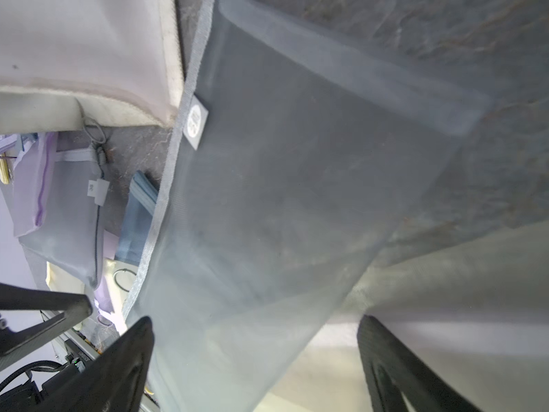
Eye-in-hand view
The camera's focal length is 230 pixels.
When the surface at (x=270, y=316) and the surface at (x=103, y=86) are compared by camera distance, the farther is the surface at (x=270, y=316).
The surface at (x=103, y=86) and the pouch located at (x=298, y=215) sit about 10.9 cm from each other.
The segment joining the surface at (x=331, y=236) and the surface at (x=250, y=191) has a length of 4.8 cm.
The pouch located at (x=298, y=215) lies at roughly 11.7 cm from the camera.
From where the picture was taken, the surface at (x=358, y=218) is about 10.3 cm away.
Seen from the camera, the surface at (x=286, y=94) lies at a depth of 10.4 cm.
